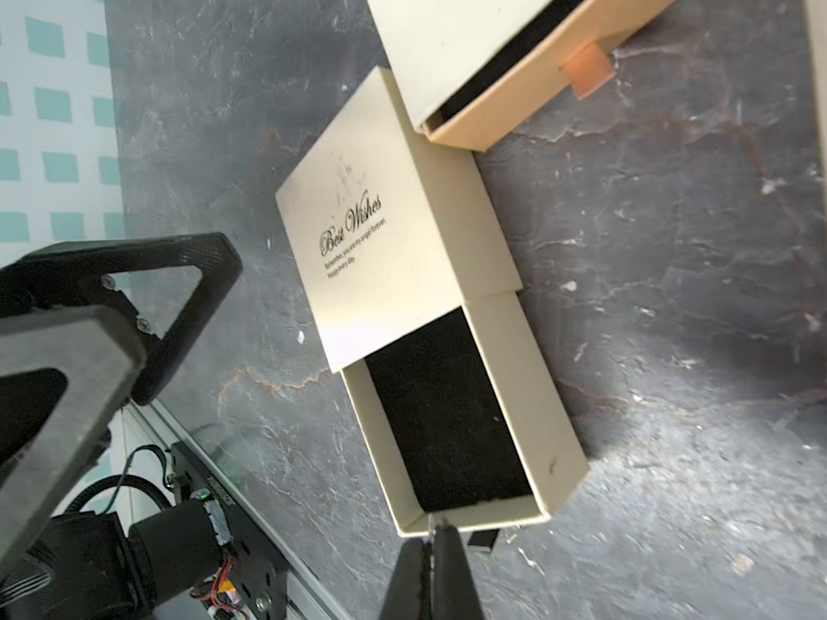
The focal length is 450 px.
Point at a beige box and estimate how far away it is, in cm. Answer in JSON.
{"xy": [412, 282], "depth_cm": 15.1}
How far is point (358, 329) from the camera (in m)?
0.174
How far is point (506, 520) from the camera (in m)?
0.145
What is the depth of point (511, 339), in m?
0.149
